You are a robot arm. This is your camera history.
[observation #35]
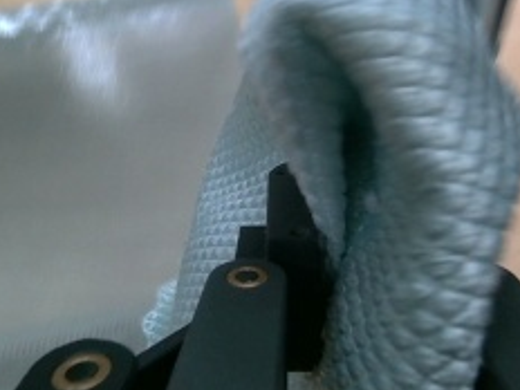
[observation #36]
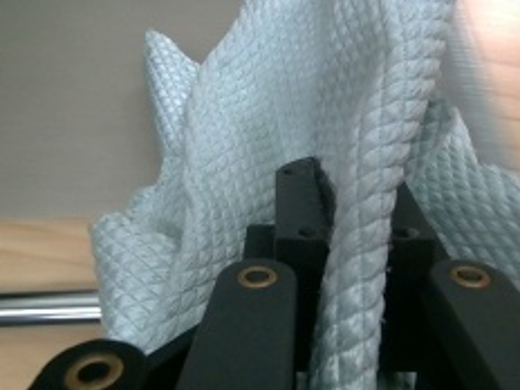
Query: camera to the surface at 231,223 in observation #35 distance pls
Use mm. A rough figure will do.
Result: About 106 mm from the camera.
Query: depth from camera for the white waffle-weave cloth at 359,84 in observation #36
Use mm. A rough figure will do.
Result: It's roughly 90 mm from the lens.
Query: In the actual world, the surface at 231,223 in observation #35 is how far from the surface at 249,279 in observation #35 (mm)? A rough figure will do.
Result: roughly 30 mm
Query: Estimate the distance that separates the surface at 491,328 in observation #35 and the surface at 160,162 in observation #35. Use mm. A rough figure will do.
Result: Around 184 mm.
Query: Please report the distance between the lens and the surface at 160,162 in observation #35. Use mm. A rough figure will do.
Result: About 228 mm from the camera.
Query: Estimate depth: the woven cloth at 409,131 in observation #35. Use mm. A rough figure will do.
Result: It's 60 mm away.
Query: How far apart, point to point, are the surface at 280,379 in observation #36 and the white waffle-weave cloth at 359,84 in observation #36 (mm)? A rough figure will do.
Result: It comes to 57 mm.
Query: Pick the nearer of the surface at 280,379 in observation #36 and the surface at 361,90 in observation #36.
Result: The surface at 280,379 in observation #36 is nearer.
